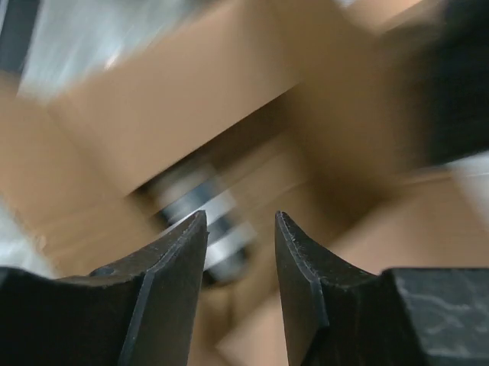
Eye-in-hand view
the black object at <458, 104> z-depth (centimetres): 14
